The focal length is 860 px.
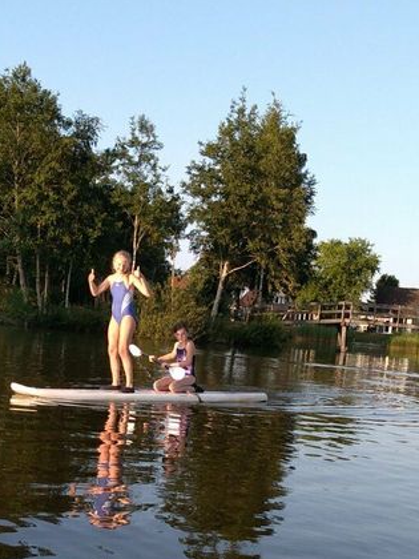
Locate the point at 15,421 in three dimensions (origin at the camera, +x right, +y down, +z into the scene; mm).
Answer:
(-2578, 1873, 11146)

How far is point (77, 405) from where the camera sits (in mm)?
13752

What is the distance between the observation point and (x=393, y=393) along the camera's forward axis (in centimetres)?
2193

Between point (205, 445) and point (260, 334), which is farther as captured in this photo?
point (260, 334)

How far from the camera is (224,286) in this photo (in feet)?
202

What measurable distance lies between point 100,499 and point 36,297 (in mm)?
52180

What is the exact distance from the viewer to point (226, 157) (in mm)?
59625

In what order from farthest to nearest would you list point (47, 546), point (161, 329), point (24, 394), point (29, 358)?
point (161, 329) > point (29, 358) > point (24, 394) > point (47, 546)

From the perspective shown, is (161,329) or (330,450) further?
(161,329)

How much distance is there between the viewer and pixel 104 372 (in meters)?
21.4

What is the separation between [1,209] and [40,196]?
3.43 m

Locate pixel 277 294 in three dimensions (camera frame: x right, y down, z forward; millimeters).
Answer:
(5348, 1302, 68605)

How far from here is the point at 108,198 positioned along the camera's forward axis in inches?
2349

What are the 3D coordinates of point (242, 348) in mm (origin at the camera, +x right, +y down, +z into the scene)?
(1868, 3896, 48377)

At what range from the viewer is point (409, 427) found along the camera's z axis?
14312 millimetres

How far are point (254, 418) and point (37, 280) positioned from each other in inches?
1676

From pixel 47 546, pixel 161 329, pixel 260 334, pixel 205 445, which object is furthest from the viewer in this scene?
pixel 260 334

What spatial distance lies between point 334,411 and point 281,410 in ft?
4.07

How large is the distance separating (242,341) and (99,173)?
17257 millimetres

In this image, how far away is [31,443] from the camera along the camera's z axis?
31.2 feet

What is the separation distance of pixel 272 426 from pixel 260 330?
120ft

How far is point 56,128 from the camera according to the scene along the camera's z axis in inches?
2305

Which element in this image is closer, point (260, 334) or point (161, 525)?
point (161, 525)
